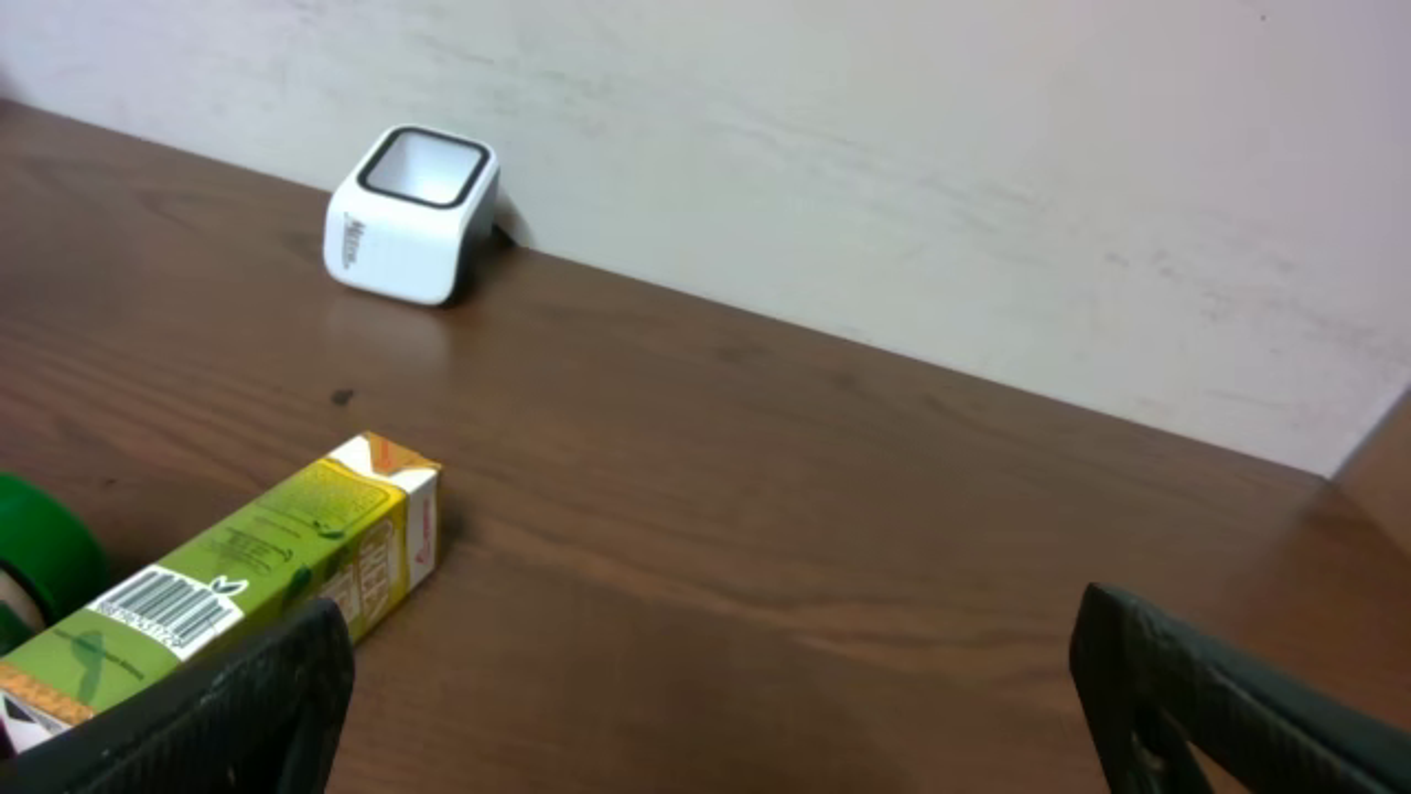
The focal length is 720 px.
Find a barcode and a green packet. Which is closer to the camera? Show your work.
Barcode: at (164, 605), depth ≈ 19.3 cm
Green packet: at (331, 539), depth ≈ 22.9 cm
Compare the depths: 19.3 < 22.9
Closer to the camera: barcode
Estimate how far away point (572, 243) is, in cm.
61.2
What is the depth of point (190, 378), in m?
0.364
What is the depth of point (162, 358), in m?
0.372
